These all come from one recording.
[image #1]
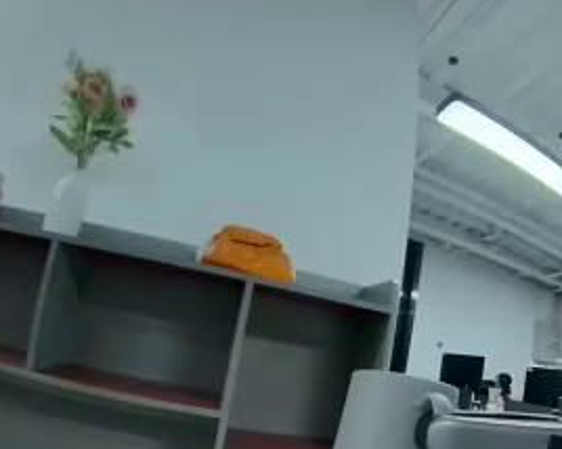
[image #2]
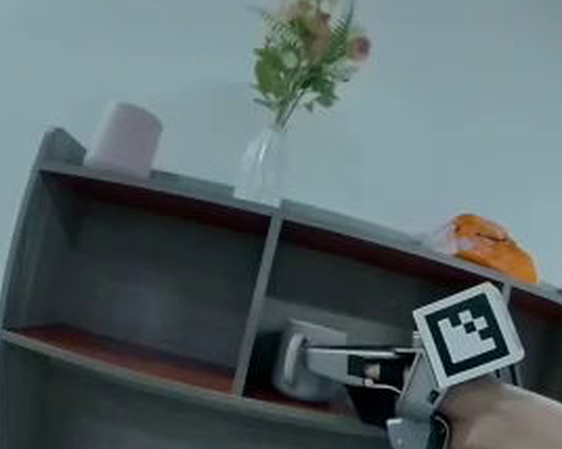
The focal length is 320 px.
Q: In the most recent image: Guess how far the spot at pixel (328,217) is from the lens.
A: Approximately 0.491m.
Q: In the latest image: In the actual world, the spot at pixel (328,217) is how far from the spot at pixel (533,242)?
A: About 0.421m apart.
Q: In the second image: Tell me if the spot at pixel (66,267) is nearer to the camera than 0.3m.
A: Nope.
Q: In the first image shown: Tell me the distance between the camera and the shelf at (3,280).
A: Somewhere near 0.511m.
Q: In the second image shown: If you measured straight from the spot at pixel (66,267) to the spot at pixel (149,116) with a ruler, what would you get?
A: Looks like 0.257m.
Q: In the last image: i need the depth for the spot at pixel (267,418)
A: Roughly 0.416m from the viewpoint.
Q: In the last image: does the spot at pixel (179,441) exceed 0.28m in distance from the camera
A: Yep.
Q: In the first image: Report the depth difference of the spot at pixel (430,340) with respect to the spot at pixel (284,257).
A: by 2.539m
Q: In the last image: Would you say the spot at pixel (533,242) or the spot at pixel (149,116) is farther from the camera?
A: The spot at pixel (533,242) is more distant.
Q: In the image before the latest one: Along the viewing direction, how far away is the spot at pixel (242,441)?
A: Approximately 0.455m.
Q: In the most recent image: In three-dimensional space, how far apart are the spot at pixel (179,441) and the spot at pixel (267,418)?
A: I'd say 0.145m.
